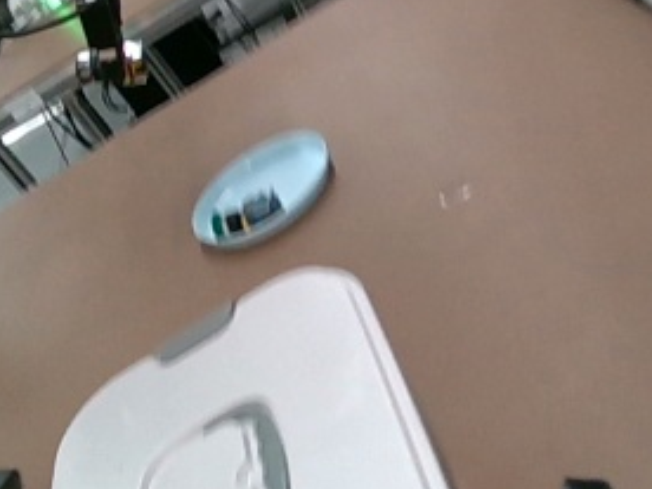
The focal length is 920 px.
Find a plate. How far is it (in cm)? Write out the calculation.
Location: (289, 166)
Opposite edges: (199, 240), (326, 145)
Size in the image = √((326 − 199)² + (240 − 145)²) = 159 px
True size ≈ 18.1 cm
Depth = focal length × true size / size in the image = 920 × 18.1 / 159 = 104.7 cm
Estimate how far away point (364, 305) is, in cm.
55.3
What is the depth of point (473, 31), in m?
1.157
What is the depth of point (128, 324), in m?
1.008
